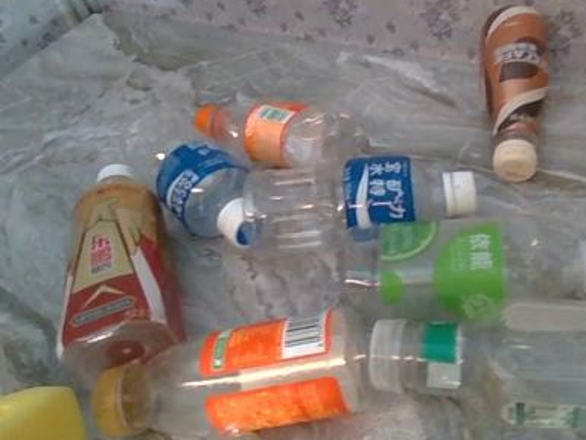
Since the brown bottle at [512, 38] won't move, the blue-labelled bottle at [201, 180] must go to the right in the image to meet it.
The answer for where the blue-labelled bottle at [201, 180] is vertically in the image relative to the brown bottle at [512, 38] is down.
